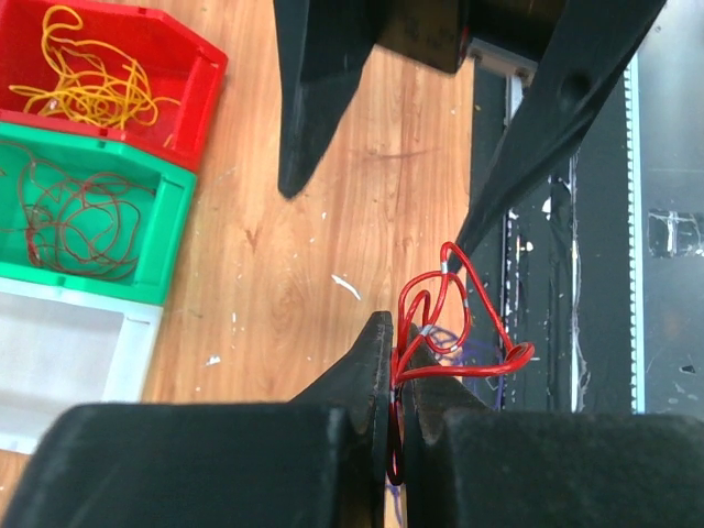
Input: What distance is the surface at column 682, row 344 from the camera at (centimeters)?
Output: about 40.9 centimetres
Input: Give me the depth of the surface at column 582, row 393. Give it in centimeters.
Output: about 40.7 centimetres
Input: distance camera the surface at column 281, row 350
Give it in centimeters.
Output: about 44.0 centimetres
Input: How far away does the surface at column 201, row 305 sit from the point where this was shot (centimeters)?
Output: about 45.2 centimetres
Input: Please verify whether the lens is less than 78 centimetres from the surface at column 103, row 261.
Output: yep
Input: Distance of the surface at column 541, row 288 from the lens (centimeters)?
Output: about 43.0 centimetres
